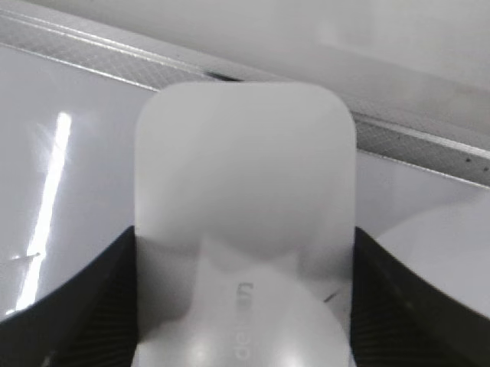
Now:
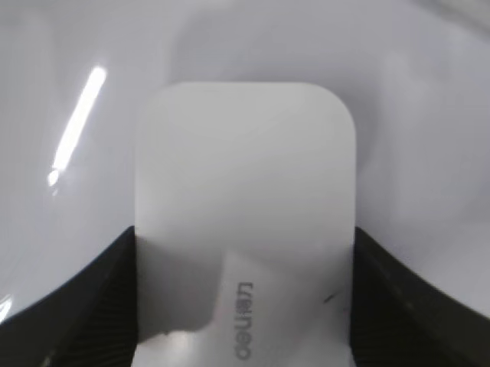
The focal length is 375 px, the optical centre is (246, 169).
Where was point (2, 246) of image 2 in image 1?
out of view
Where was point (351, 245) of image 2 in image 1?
on the gripper
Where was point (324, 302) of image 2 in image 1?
moved
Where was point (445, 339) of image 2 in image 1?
on the gripper
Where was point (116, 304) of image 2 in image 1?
on the gripper
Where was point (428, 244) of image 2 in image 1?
hidden
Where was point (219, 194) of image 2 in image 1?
out of view
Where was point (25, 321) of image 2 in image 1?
on the gripper
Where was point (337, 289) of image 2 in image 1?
moved
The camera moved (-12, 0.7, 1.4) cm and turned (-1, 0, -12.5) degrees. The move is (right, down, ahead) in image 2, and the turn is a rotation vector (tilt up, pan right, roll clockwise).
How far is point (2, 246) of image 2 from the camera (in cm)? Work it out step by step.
Match in image 1: out of view, so can't triangulate
Estimated depth ≈ 16.1 cm
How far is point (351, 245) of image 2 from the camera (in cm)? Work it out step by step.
Match in image 1: it moves with the camera, so can't triangulate
Estimated depth ≈ 10.3 cm
